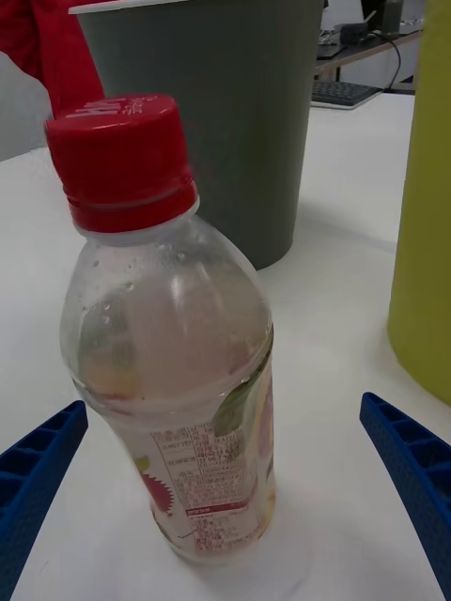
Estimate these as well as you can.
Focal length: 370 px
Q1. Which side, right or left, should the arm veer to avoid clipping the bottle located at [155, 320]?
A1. right

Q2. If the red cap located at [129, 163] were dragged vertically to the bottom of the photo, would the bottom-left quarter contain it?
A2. yes

